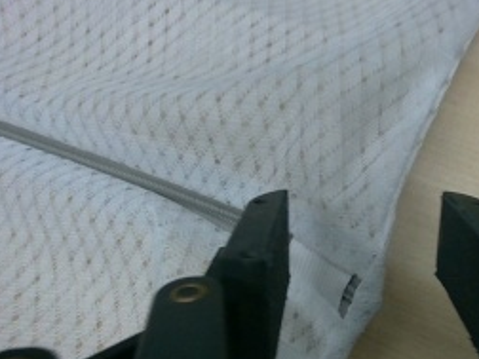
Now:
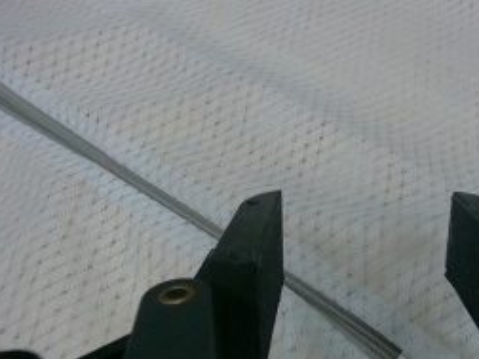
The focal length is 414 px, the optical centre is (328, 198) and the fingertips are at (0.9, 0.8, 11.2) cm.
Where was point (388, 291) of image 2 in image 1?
[267, 170]
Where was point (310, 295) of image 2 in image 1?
[183, 196]
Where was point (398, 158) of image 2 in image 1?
[260, 14]
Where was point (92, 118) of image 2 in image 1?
out of view
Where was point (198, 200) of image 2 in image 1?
[29, 116]
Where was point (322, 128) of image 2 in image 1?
out of view
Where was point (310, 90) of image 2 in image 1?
out of view
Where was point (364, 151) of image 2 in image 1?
[219, 15]
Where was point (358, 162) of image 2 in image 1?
[214, 30]
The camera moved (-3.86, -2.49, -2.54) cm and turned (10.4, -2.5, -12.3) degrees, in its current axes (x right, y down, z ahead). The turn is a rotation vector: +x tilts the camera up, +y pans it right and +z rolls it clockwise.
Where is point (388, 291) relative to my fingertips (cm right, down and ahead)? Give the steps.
Match in image 1: (267, 170)
Lens distortion: small
Corrected for the turn = (267, 170) rotated by (-10.4, 2.5, 12.3) degrees = (284, 234)
Disparity in x = 284 - 388 = -104 px
Pixels from centre = 284 - 328 = -44 px
Depth = (focal length × move right - pixels from centre × move ahead) / disparity = (414 × (-3.86) - (-44) × (-2.54)) / (-104) = (-1598.04 - 111.76) / (-104) = -1709.8 / (-104) = 16.4 cm
Right of the camera = (x - centre x) × depth / focal length = (388 - 328) × 16.4 / 414 = 2.4 cm
Down from the camera = (y - centre y) × depth / focal length = (291 - 198) × 16.4 / 414 = 3.7 cm
From the fingertips = (right, down, depth) - fingertips = (2.4, 3.7, 16.4) - (0.9, 0.8, 11.2) = (1.5, 2.9, 5.2) cm
Between the fingers? no
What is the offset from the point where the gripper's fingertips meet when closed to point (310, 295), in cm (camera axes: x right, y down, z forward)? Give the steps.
Match in image 1: (183, 196)
Lens distortion: small
Corrected for the turn = (183, 196) rotated by (-10.4, 2.5, 12.3) degrees = (197, 242)
Disparity in x = 197 - 310 = -113 px
Pixels from centre = 197 - 328 = -131 px
Depth = (focal length × move right - pixels from centre × move ahead) / disparity = (414 × (-3.86) - (-131) × (-2.54)) / (-113) = (-1598.04 - 332.74) / (-113) = -1930.78 / (-113) = 17.1 cm
Right of the camera = (x - centre x) × depth / focal length = (310 - 328) × 17.1 / 414 = -0.7 cm
Down from the camera = (y - centre y) × depth / focal length = (295 - 198) × 17.1 / 414 = 4.0 cm
From the fingertips = (right, down, depth) - fingertips = (-0.7, 4.0, 17.1) - (0.9, 0.8, 11.2) = (-1.6, 3.2, 5.9) cm
Between the fingers? no
